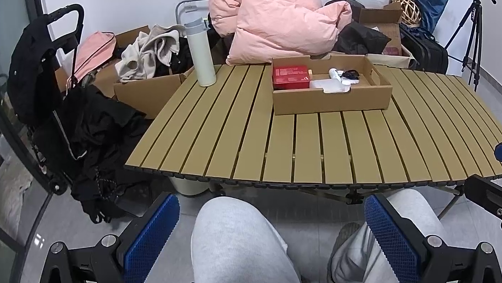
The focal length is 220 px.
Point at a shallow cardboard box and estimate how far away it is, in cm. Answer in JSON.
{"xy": [344, 103], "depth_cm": 52.1}
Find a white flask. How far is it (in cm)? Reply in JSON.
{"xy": [200, 53], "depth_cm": 62.3}
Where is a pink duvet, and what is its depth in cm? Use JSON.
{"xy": [276, 17], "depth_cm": 68.6}
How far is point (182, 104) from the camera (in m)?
0.63
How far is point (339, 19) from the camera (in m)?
0.77
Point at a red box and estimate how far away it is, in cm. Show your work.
Location: (291, 77)
Opposite edges: (272, 78), (310, 77)
Span in pixels = sqrt((310 - 272)^2 + (78 - 77)^2) = 38 px
True span ≈ 10.8 cm
Depth = focal length * true span / span in pixels = 220 * 10.8 / 38 = 62.5 cm
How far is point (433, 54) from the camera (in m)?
0.82
